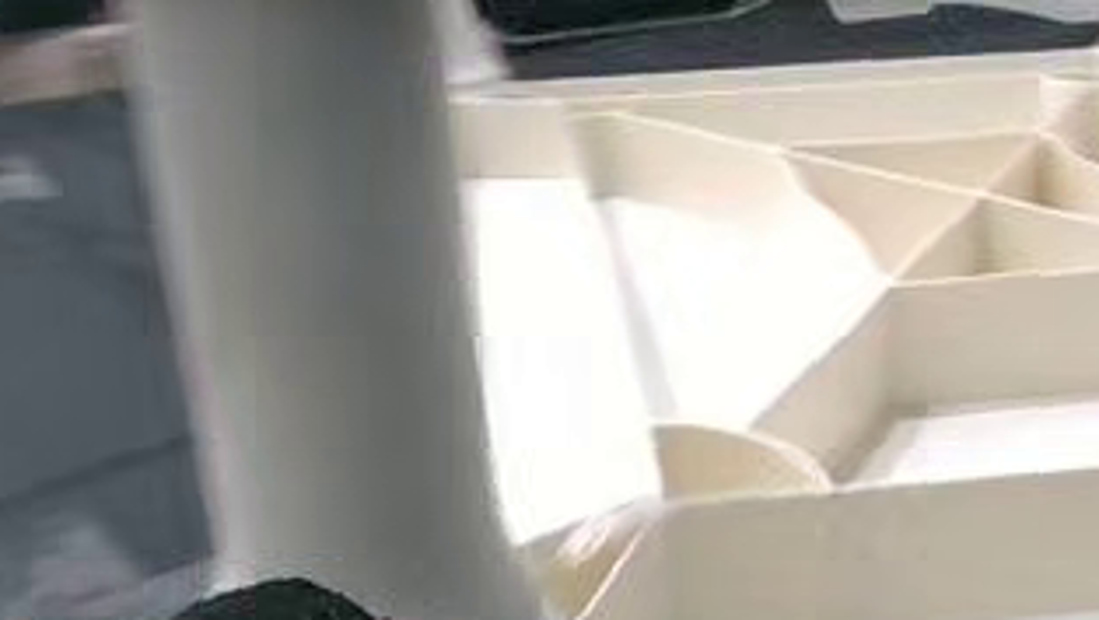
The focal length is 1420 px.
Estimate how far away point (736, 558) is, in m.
0.208
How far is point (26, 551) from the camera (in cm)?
31.3
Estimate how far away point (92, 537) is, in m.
0.317
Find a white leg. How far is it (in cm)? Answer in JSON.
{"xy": [288, 82], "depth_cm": 14.8}
